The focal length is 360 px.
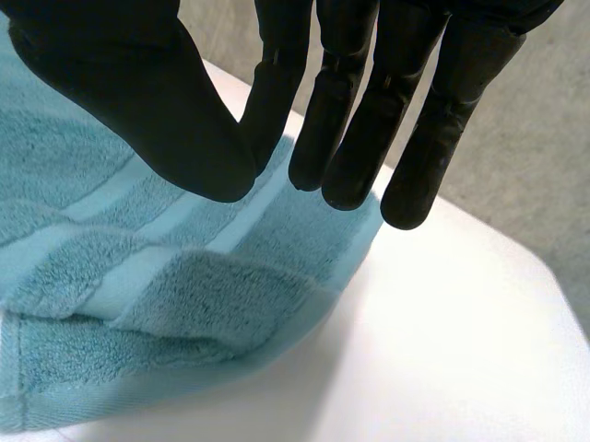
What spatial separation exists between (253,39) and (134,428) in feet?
1.945

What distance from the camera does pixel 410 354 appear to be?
25.1 cm

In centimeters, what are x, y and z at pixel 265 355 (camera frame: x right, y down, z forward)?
(-1.4, 7.6, 20.0)

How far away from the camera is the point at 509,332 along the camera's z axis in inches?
13.27

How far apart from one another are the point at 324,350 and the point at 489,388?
139 mm

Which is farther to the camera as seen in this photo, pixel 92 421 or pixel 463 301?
pixel 463 301

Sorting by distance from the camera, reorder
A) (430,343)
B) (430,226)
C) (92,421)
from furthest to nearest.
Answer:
(430,226) > (430,343) > (92,421)

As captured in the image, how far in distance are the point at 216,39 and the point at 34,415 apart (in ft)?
2.027

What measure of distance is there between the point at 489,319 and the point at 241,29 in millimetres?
555

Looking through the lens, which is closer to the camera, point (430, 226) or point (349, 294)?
point (349, 294)

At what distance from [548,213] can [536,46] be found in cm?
23.9

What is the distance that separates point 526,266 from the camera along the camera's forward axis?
1.658 ft

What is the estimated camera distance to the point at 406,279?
0.332 meters

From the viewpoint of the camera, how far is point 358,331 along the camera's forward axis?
24.6 centimetres

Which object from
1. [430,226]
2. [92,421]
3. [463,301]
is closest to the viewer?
[92,421]

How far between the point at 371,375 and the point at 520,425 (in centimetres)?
12.1

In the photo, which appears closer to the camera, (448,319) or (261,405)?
(261,405)

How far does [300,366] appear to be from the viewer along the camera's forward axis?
204 mm

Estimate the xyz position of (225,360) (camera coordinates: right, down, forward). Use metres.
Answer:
(-0.034, 0.074, 0.188)

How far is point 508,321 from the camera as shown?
13.93 inches

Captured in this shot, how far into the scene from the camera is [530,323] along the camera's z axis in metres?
0.373

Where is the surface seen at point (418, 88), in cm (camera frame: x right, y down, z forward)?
(18.8, -19.3, 53.9)

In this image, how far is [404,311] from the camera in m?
0.289
